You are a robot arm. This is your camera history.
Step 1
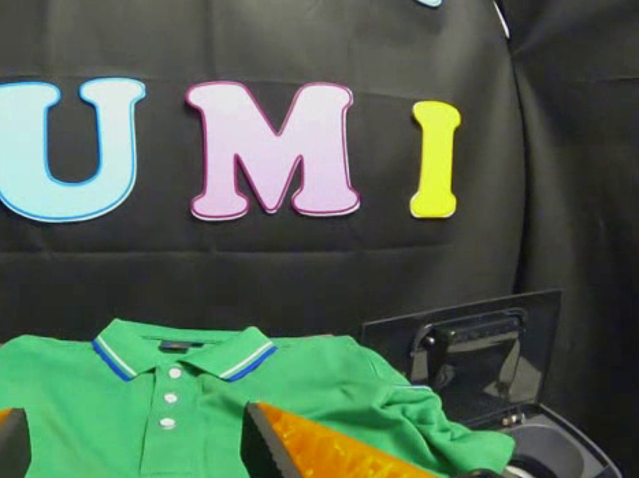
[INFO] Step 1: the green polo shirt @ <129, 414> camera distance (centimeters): 24.3
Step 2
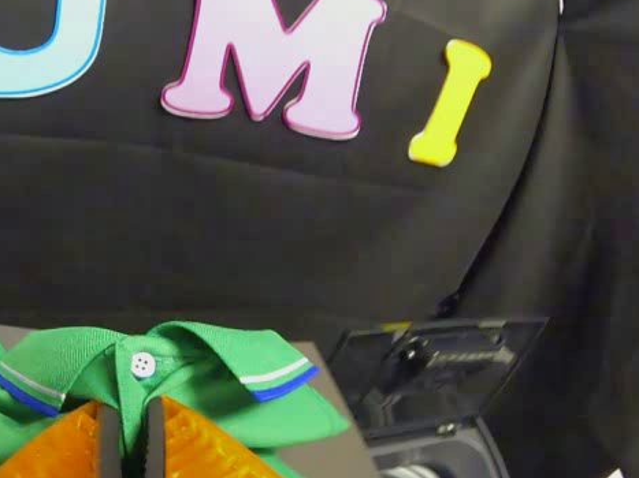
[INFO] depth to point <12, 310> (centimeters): 68.5
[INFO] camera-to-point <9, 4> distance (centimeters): 43.8
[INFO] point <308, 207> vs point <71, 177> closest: point <71, 177>
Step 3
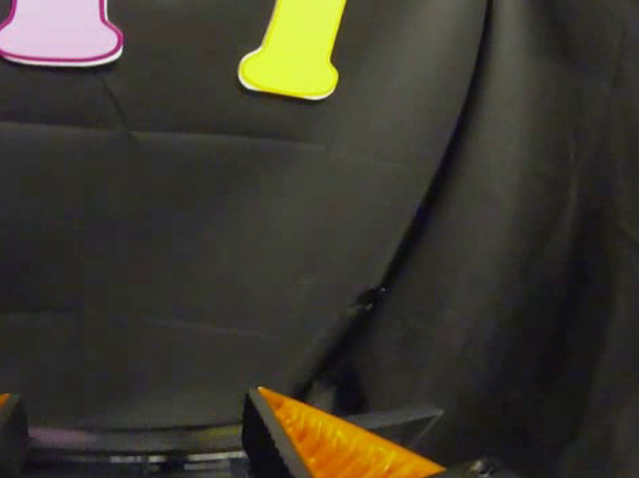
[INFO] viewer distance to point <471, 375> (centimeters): 75.3
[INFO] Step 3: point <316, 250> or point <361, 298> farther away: point <361, 298>
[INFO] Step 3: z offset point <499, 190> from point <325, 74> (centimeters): 11.2
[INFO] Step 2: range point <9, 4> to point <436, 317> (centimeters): 128.8
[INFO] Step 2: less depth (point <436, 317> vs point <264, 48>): point <264, 48>
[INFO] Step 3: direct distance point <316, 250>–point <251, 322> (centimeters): 19.6
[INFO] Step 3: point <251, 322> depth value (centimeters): 81.2
